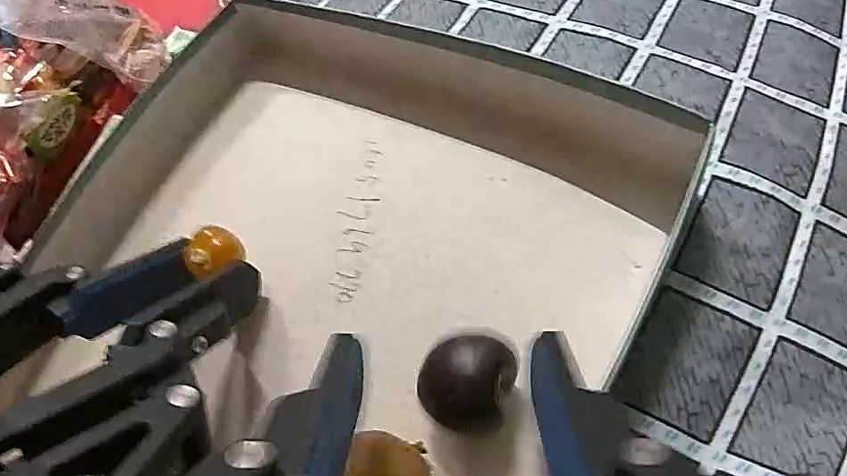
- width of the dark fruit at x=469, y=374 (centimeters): 2.2
